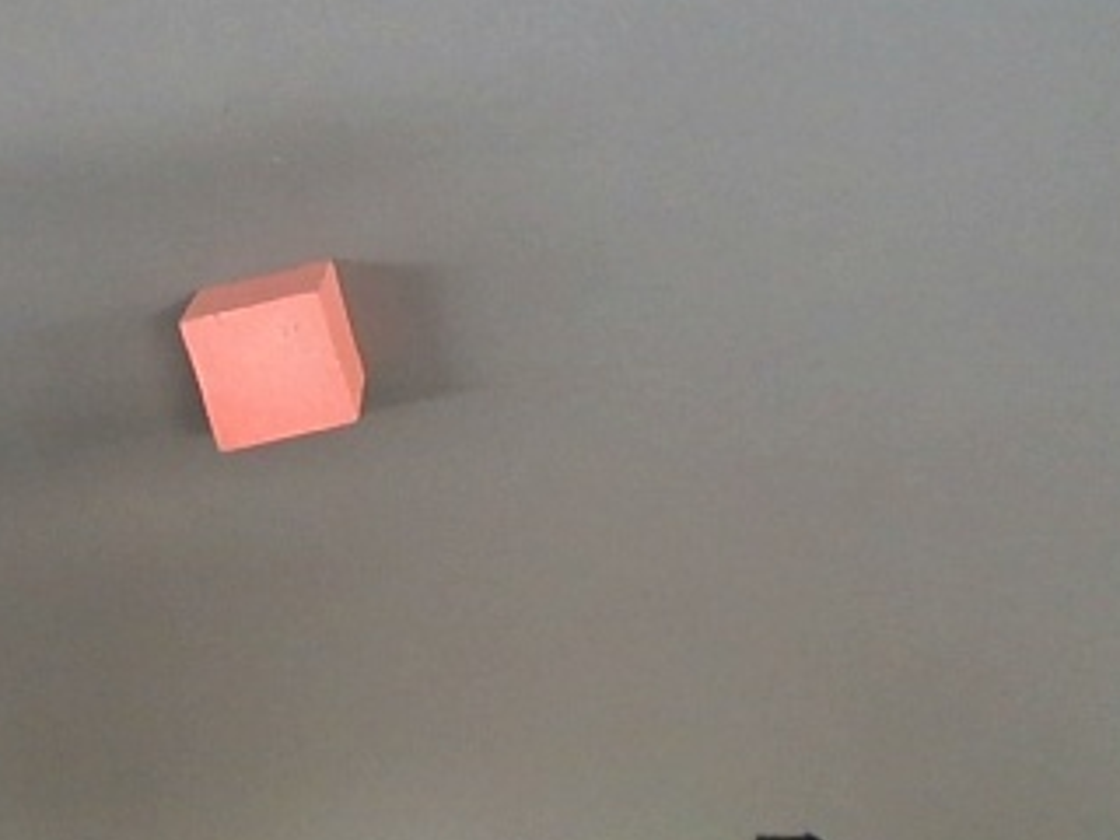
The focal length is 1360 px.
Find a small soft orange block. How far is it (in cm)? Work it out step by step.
Location: (271, 341)
Edge pixels: (197, 376), (353, 337)
Span in pixels = sqrt((353 - 197)^2 + (376 - 337)^2) = 161 px
True span ≈ 6.8 cm
Distance from the camera = focal length * true span / span in pixels = 1360 * 6.8 / 161 = 57.4 cm
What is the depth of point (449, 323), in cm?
63.1
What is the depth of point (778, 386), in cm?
63.8
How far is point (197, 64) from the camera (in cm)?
59.4
